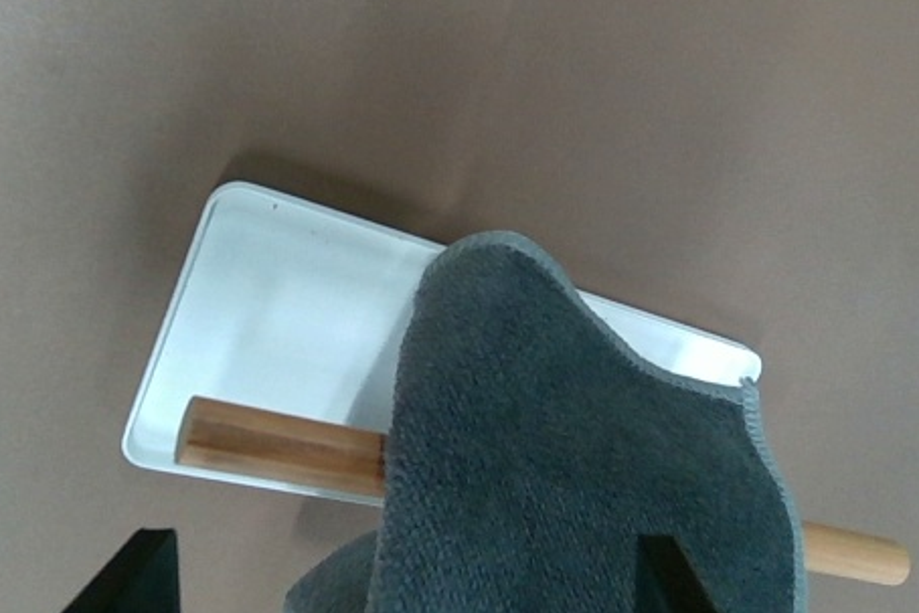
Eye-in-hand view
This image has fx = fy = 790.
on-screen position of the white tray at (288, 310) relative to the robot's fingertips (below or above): Above.
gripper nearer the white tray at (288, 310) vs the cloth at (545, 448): The cloth.
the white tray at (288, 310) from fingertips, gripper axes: Left: 4.9 cm; up: 3.3 cm; forward: 11.0 cm.
